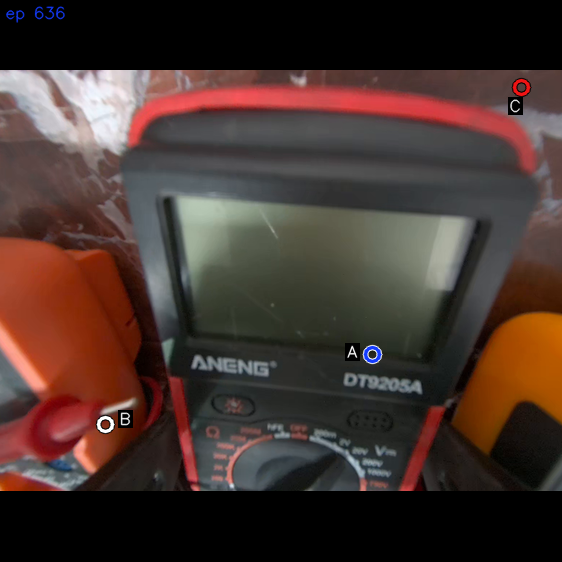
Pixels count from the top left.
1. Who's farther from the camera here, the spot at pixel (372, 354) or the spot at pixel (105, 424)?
The spot at pixel (105, 424)
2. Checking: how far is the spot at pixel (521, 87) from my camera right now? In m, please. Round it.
About 0.06 m
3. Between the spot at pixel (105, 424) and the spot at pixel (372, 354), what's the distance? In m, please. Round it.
About 0.09 m
